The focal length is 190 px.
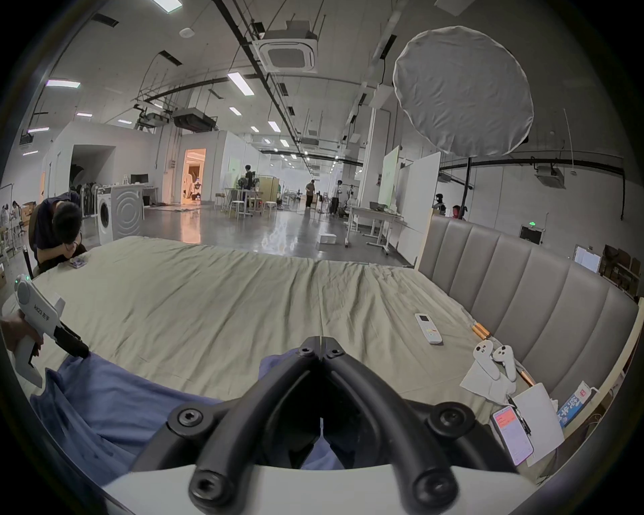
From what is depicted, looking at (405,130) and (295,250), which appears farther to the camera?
(405,130)

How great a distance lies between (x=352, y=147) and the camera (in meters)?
6.719

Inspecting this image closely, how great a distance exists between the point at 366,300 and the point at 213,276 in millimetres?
567

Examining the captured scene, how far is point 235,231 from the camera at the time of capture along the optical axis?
11.387 ft

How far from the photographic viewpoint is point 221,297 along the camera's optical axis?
20.41 inches

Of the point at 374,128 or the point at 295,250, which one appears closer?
the point at 295,250

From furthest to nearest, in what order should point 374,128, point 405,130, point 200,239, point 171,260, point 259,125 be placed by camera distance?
point 259,125 → point 405,130 → point 374,128 → point 200,239 → point 171,260

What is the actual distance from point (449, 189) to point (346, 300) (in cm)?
982.7

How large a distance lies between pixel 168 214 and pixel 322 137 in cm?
633.9

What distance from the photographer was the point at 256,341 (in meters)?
0.390

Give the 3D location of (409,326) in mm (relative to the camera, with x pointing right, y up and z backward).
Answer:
(267, -211, -520)

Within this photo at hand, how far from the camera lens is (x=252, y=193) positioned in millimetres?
5572

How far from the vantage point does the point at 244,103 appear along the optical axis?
5.192 meters

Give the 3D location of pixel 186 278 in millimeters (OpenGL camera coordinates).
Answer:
(-493, -74, -575)

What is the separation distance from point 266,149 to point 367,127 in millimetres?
4094

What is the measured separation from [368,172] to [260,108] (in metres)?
4.846

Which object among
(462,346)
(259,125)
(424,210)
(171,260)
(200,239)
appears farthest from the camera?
(259,125)

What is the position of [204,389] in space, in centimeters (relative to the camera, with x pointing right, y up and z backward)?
(-20.6, -23.1, -24.0)

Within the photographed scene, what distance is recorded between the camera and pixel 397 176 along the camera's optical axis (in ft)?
11.951

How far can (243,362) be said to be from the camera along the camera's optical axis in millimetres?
325

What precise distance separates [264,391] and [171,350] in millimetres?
401

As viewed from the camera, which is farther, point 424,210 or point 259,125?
point 259,125

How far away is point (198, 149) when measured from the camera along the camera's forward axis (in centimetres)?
552.0
